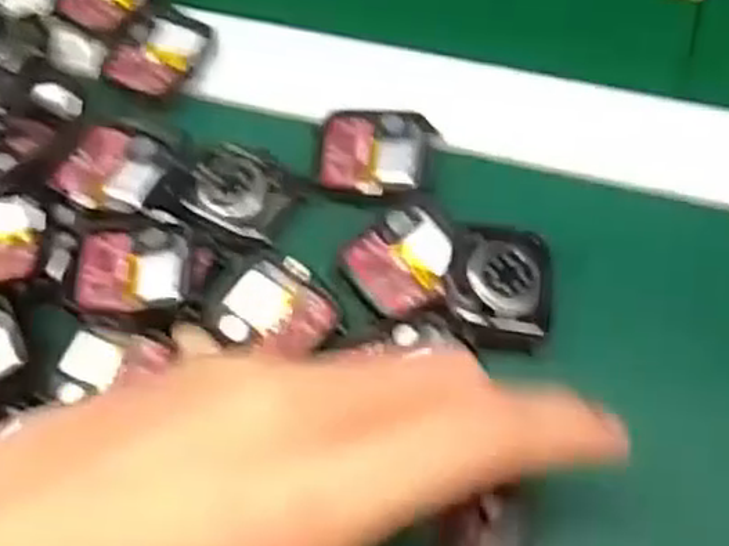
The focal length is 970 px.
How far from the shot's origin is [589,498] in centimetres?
39.8

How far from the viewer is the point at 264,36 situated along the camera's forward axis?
0.409 metres

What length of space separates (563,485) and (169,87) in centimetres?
23.0

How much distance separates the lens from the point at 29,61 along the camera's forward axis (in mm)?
399

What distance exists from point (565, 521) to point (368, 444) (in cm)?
21.6

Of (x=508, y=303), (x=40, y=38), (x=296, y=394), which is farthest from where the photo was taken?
(x=40, y=38)

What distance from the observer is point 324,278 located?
0.344 metres

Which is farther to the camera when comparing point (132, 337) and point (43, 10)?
point (43, 10)

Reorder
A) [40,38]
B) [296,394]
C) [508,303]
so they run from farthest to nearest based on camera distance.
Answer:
[40,38]
[508,303]
[296,394]

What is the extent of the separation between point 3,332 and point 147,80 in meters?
0.115

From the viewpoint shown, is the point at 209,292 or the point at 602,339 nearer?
the point at 209,292

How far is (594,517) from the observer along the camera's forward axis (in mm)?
396

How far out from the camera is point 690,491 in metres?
0.381

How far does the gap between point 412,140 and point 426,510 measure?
0.613ft

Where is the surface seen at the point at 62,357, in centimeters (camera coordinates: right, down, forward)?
(-10.4, 2.9, 34.1)

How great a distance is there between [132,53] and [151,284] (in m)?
0.110

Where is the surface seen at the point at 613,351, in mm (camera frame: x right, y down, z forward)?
(106, 34, 405)

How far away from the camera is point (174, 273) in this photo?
0.347 m

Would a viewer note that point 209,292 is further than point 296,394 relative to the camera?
Yes

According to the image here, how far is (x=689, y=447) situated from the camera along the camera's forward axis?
38.5 cm

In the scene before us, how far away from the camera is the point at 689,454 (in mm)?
385

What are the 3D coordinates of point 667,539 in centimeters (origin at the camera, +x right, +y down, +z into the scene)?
(12.2, 10.7, 38.1)

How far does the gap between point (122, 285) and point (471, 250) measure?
12.1 centimetres
